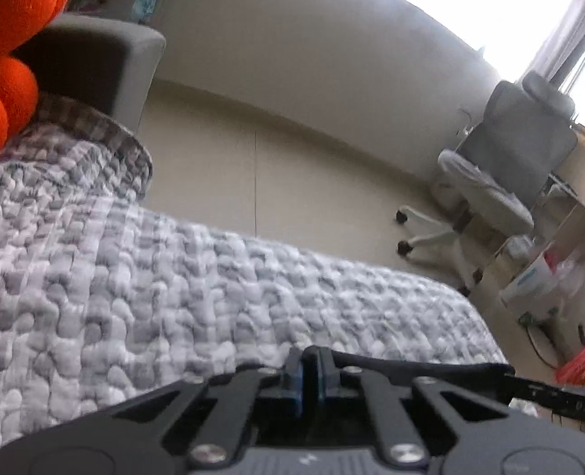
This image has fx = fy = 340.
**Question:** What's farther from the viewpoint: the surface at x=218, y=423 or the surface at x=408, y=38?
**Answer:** the surface at x=408, y=38

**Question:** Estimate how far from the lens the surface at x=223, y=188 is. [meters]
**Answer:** approximately 1.24 m

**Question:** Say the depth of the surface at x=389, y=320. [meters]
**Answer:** approximately 0.32 m

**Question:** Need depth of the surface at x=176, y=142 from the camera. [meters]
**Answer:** approximately 1.38 m

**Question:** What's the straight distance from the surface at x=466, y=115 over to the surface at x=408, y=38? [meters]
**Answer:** approximately 0.75 m

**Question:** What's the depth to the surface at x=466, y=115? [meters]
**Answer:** approximately 1.32 m

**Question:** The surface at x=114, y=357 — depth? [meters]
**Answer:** approximately 0.18 m

